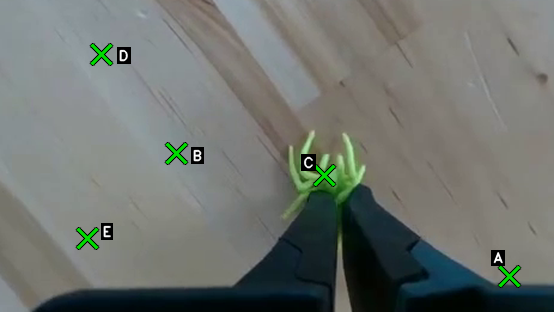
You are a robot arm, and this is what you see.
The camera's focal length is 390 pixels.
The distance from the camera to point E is 0.120 meters.
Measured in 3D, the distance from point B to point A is 0.095 meters.
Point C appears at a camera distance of 0.099 meters.
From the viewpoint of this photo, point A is 0.101 meters away.
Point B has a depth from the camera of 0.106 meters.
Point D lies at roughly 0.101 meters from the camera.
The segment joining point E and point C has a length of 0.074 meters.
